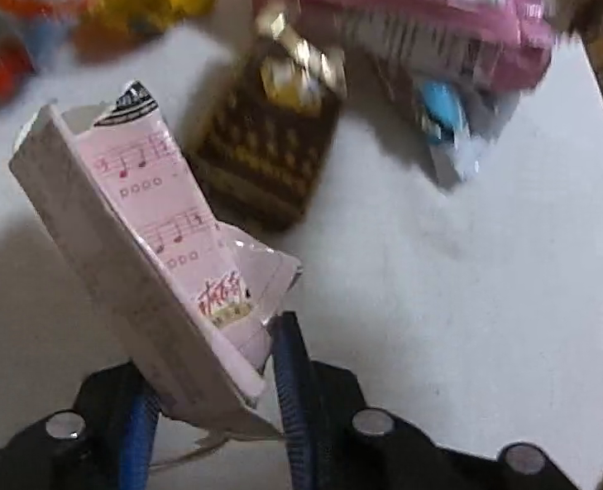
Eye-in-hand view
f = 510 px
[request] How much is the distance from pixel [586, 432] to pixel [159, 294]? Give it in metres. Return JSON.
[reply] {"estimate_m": 0.277}
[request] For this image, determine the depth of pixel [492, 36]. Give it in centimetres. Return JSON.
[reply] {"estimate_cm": 20.5}
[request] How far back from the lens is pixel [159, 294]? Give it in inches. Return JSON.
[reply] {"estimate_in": 3.3}
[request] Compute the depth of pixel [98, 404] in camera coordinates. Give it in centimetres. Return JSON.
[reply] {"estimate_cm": 8.4}
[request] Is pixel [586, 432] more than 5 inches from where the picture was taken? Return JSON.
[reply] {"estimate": true}
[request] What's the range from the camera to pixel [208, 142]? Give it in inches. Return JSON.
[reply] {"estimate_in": 7.0}
